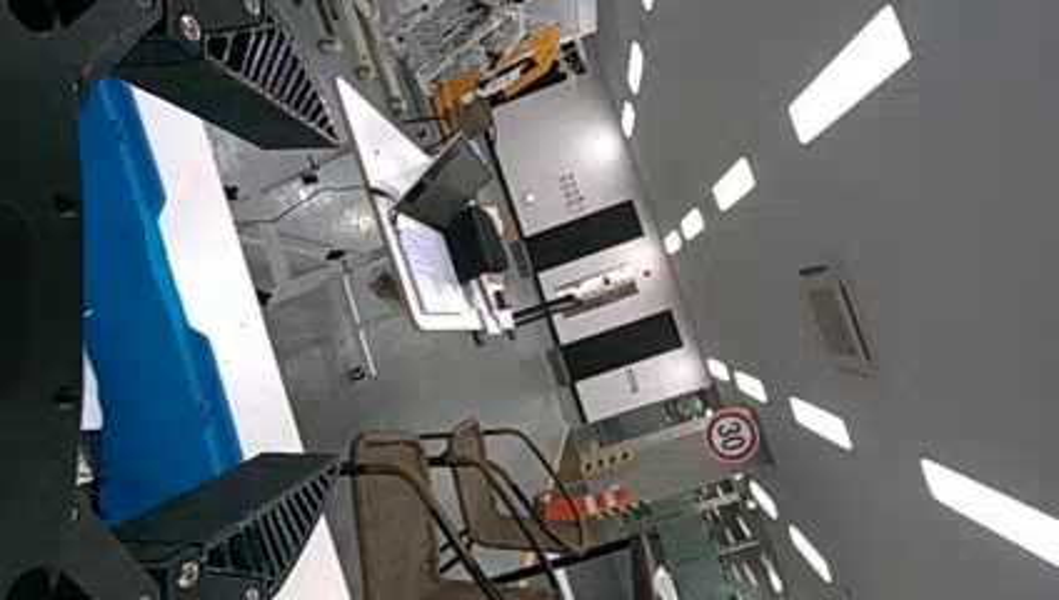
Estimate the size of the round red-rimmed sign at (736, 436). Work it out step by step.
Actual size ~ 46.3 cm
Opposite edges: (705, 436), (758, 436)
Apparent size = 758 - 705 = 53 px
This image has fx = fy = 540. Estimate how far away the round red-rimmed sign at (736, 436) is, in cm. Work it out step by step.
Distance = focal length * actual size / apparent size = 540 * 46.3 / 53 = 471.7 cm
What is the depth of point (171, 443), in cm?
31.5
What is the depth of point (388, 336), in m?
3.018
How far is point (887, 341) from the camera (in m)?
3.495
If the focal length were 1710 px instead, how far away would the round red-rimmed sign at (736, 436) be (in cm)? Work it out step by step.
Distance = focal length * actual size / apparent size = 1710 * 46.3 / 53 = 1493.8 cm
